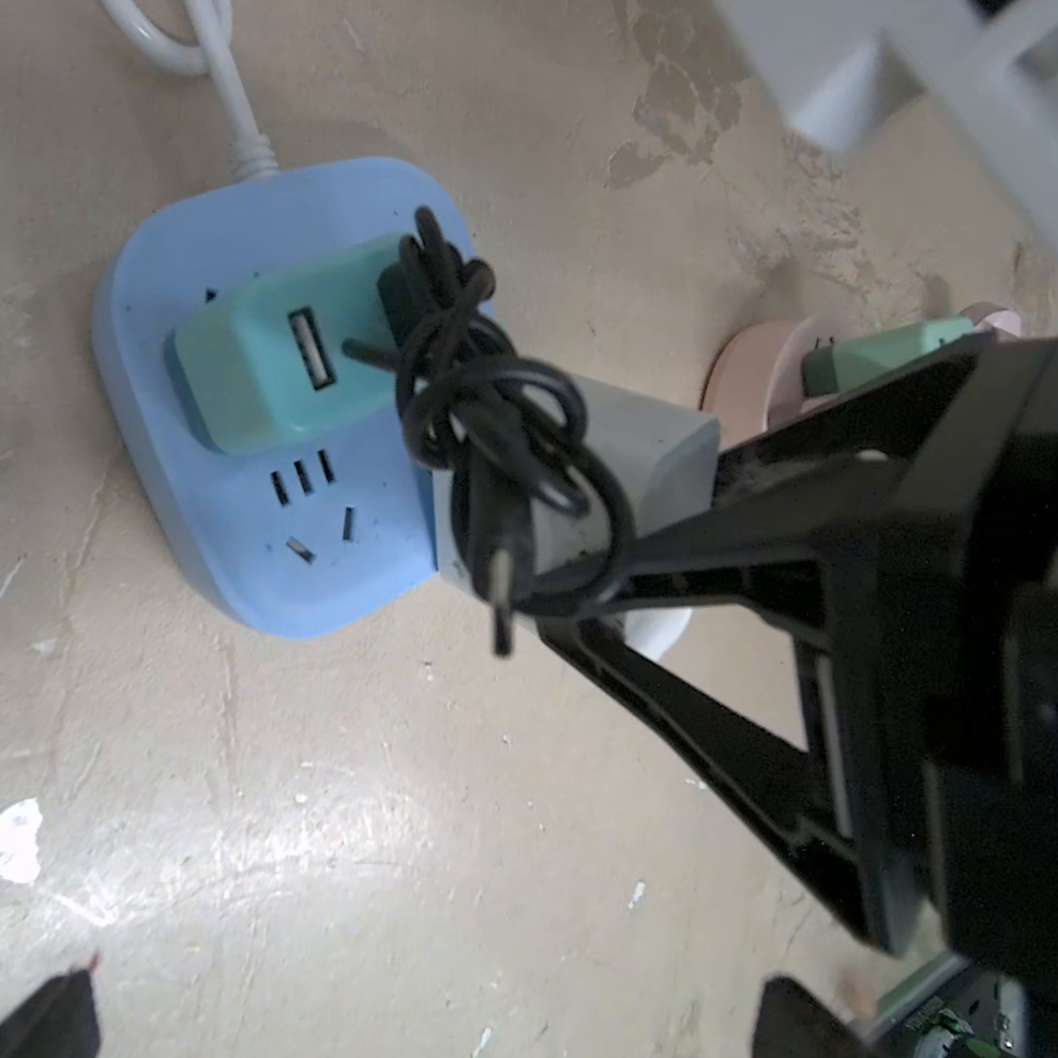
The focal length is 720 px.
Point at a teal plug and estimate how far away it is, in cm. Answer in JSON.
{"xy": [278, 389], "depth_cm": 13.4}
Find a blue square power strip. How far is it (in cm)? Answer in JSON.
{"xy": [300, 532], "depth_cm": 17.4}
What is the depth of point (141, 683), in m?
0.175
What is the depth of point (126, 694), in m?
0.174
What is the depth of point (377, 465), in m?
0.183
